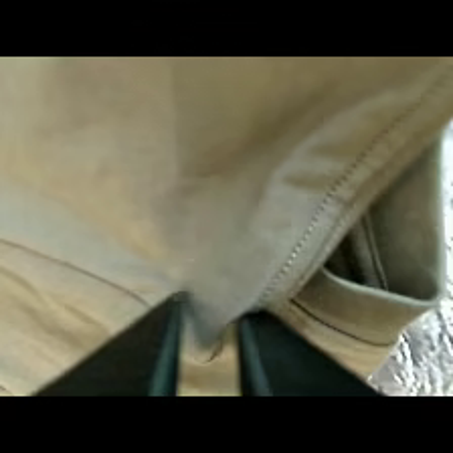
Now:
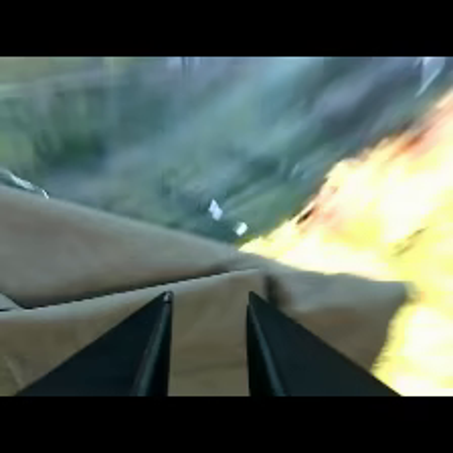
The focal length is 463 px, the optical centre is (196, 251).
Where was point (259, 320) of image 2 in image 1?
on the gripper
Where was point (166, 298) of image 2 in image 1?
on the gripper
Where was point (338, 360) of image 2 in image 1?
on the gripper
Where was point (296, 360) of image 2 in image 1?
on the gripper
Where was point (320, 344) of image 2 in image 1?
on the gripper
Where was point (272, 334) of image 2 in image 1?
on the gripper
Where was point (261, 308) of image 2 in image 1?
on the gripper
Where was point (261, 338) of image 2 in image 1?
on the gripper
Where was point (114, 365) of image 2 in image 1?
on the gripper
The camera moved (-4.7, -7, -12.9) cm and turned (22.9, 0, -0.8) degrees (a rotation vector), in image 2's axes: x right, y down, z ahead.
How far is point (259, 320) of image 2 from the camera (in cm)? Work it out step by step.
Match in image 1: it moves with the camera, so can't triangulate
Depth by eye ≈ 14.0 cm
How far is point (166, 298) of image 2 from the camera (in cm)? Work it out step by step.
Match in image 1: it moves with the camera, so can't triangulate
Depth by eye ≈ 15.8 cm
